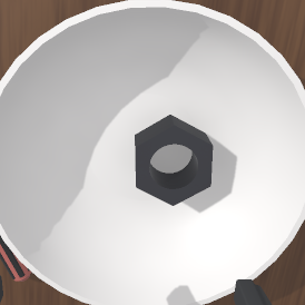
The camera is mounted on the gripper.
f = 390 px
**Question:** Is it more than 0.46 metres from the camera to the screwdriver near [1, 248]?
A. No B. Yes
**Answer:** A

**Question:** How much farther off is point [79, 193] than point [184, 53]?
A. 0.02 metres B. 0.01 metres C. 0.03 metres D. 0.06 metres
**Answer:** C

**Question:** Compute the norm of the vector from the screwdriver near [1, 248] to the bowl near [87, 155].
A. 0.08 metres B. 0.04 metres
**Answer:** A

